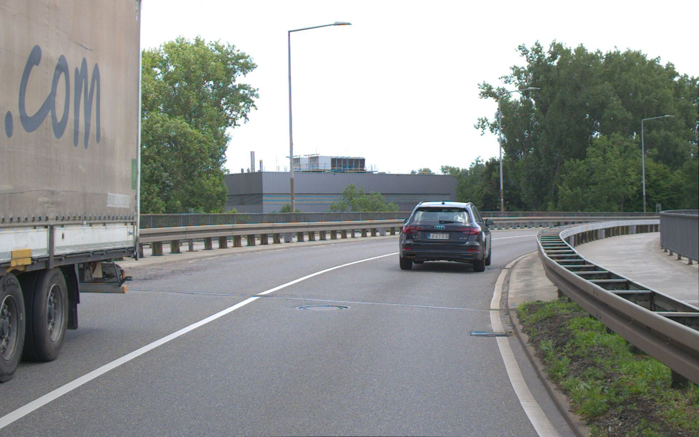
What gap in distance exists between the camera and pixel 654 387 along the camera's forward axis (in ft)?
28.4

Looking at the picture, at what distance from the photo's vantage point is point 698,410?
8029mm

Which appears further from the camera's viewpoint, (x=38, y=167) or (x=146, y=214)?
(x=146, y=214)

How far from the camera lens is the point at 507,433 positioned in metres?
8.40

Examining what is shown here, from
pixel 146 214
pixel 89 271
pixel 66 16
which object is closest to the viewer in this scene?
pixel 66 16

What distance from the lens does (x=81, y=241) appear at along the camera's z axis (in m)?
11.3

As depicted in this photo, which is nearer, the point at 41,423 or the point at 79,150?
the point at 41,423

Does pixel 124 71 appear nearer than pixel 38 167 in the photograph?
No

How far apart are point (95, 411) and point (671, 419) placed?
411 centimetres

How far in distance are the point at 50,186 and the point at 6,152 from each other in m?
1.08

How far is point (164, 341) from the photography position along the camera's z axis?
13807 millimetres

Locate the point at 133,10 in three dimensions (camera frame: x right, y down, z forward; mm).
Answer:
(-2285, -2163, 13320)

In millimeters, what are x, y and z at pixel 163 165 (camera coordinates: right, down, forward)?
(-2183, -568, 14812)

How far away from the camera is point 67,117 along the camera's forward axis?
10995 mm

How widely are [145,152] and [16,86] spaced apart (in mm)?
4228

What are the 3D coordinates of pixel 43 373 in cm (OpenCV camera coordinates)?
(-254, 133, 1043)

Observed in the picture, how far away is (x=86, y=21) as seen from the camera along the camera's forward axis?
457 inches

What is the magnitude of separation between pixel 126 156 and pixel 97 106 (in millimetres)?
1168

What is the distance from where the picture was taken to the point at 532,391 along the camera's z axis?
33.5 ft

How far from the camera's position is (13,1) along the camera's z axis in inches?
376

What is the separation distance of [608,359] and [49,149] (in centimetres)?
497

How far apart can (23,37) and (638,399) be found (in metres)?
5.37

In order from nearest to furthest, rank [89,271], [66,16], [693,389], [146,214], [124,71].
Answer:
1. [693,389]
2. [66,16]
3. [89,271]
4. [124,71]
5. [146,214]
